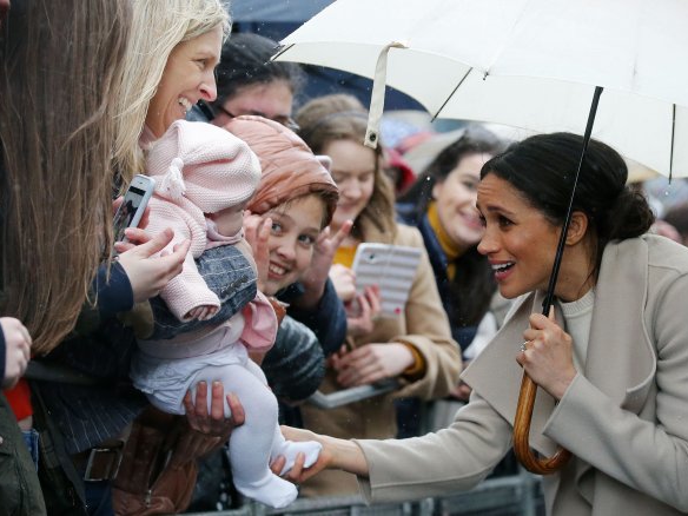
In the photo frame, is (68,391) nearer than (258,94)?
Yes

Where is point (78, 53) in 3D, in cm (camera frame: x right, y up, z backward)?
(-57, 44, -313)

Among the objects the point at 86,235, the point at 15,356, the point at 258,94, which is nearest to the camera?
the point at 15,356

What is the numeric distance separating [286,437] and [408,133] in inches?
167

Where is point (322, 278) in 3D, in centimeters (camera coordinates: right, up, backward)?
(-7, -7, -476)

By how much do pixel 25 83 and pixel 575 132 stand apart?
2.06 metres

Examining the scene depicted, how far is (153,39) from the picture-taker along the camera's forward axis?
11.9 feet

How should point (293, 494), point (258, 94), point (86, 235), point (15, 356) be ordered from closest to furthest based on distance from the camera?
point (15, 356) < point (86, 235) < point (293, 494) < point (258, 94)

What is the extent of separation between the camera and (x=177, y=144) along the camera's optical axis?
139 inches

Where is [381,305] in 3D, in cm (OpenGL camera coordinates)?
(15, -19, -565)

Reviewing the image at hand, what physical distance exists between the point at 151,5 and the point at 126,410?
1.03 meters

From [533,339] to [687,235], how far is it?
4767mm

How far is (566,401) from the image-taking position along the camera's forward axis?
149 inches

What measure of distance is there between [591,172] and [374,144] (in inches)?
27.5

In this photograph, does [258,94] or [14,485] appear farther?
[258,94]

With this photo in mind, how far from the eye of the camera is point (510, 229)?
404 cm

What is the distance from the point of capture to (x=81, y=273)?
122 inches

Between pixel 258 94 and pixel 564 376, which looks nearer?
pixel 564 376

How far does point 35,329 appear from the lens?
3094 millimetres

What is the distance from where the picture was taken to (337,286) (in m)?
5.29

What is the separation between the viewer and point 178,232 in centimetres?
340

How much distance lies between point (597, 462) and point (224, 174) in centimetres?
125

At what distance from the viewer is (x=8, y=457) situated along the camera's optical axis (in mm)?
2998
